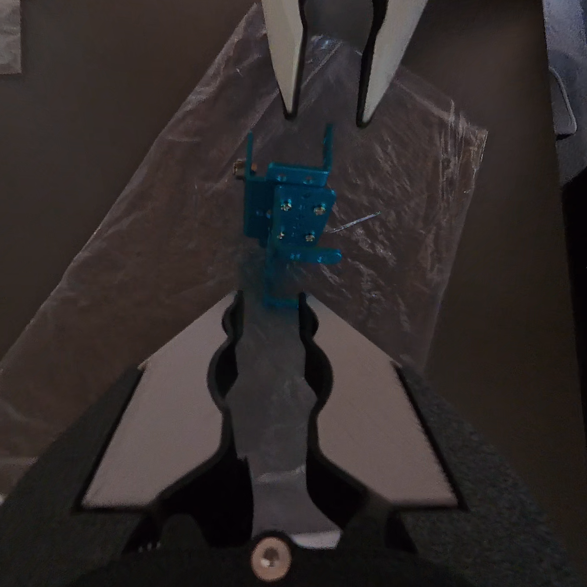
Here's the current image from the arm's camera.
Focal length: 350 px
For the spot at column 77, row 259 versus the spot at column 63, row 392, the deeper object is the spot at column 77, row 259.
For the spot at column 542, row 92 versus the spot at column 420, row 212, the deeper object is the spot at column 542, row 92.
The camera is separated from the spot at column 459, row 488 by six centimetres.
